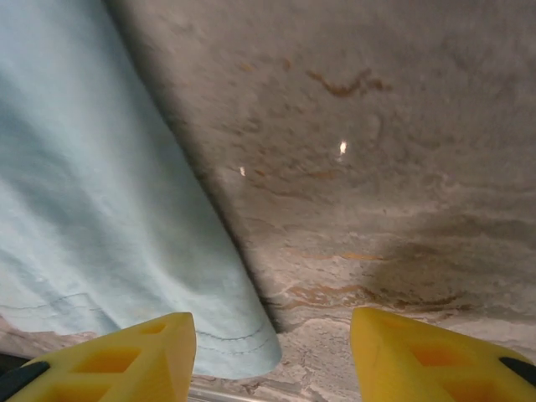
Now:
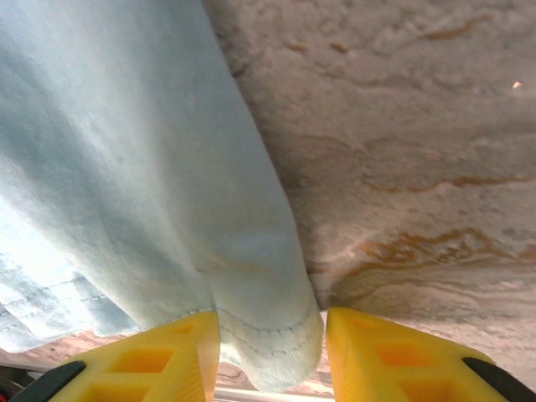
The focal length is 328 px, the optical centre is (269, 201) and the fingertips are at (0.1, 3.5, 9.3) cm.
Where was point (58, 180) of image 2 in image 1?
[78, 235]
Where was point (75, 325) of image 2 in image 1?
[85, 328]
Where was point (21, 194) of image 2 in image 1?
[53, 243]
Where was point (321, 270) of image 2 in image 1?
[267, 303]
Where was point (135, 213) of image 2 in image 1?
[130, 259]
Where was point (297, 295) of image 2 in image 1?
[250, 316]
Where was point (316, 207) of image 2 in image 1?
[258, 261]
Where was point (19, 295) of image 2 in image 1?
[45, 301]
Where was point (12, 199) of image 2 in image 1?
[47, 245]
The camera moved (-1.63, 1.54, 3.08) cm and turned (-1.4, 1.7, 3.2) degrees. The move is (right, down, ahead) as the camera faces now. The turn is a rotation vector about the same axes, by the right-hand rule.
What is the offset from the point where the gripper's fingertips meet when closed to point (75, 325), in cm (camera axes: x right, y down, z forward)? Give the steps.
Match in image 1: (85, 328)
Lens distortion: small
Corrected for the turn = (85, 328) rotated by (1.4, -1.7, -3.2) degrees = (81, 331)
Parallax in x = 81 - 75 = 6 px, too small to triangulate
Estimated depth ~ 13.6 cm
Right of the camera = (x - centre x) * depth / focal length = (75 - 269) * 13.6 / 328 = -8.0 cm
Down from the camera = (y - centre y) * depth / focal length = (325 - 201) * 13.6 / 328 = 5.1 cm
Offset = (right, down, depth) - fingertips = (-8.0, 5.1, 13.6) - (0.1, 3.5, 9.3) = (-8.1, 1.6, 4.3) cm
Between the fingers? no
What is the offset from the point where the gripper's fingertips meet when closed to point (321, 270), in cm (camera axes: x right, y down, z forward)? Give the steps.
Match in image 1: (267, 303)
Lens distortion: small
Corrected for the turn = (267, 303) rotated by (1.4, -1.7, -3.2) degrees = (263, 295)
Parallax in x = 263 - 321 = -58 px
Pixels from centre = 263 - 269 = -6 px
Depth = (focal length * move right - pixels from centre * move ahead) / parallax = (328 * (-1.63) - (-6) * 3.08) / (-58) = (-534.64 - (-18.48)) / (-58) = -516.16 / (-58) = 8.9 cm
Right of the camera = (x - centre x) * depth / focal length = (321 - 269) * 8.9 / 328 = 1.4 cm
Down from the camera = (y - centre y) * depth / focal length = (270 - 201) * 8.9 / 328 = 1.9 cm
Offset = (right, down, depth) - fingertips = (1.4, 1.9, 8.9) - (0.1, 3.5, 9.3) = (1.3, -1.6, -0.4) cm
Between the fingers? maybe
